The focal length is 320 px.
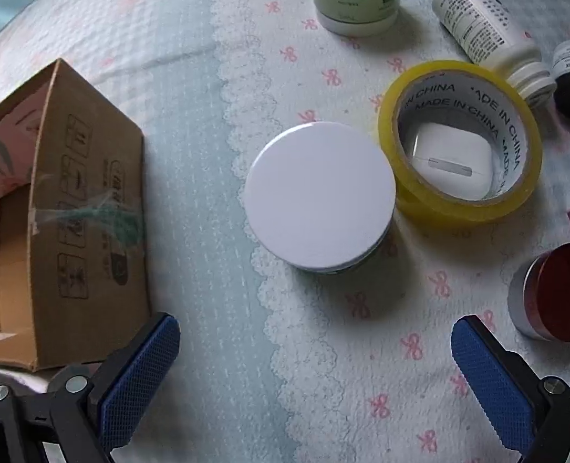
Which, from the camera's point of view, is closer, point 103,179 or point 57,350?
point 57,350

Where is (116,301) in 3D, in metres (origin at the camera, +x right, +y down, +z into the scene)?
(-0.098, 0.040, 0.167)

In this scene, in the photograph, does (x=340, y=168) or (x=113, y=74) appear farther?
(x=113, y=74)

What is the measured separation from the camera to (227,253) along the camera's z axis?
19.8cm

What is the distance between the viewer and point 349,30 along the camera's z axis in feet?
0.670

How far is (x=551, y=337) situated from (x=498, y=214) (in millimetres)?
71

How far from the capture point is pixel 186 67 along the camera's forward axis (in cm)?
23.2

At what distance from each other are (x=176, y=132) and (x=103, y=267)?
11.4cm

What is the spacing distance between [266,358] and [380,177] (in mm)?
119

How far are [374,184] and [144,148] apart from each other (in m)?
0.180

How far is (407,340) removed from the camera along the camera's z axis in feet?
0.530

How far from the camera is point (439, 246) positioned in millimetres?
168

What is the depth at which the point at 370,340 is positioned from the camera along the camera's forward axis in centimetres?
16.6

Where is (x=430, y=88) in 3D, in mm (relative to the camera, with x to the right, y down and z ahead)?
(81, -82, 158)

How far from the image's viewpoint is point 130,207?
0.655 feet

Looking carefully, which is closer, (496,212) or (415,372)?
(496,212)

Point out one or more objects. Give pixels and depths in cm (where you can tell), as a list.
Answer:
- red-lidded tin [561, 292]: 11.4 cm
- white-lidded jar [319, 195]: 13.7 cm
- open cardboard box [33, 229]
- white earbud case [453, 155]: 16.2 cm

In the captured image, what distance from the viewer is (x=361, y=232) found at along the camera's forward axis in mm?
130
